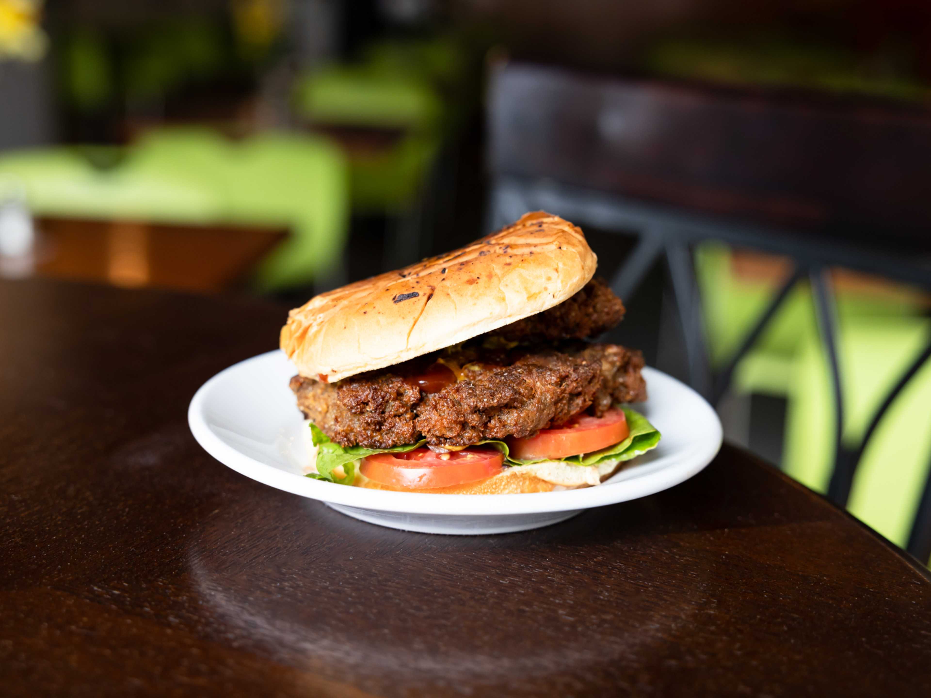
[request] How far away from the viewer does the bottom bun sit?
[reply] ~47.6cm
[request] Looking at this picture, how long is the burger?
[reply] ~12.4cm
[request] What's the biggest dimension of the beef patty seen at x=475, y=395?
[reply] ~11.9cm
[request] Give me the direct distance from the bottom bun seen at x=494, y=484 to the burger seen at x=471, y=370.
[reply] ~4.3cm
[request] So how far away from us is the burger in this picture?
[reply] ~48.9cm
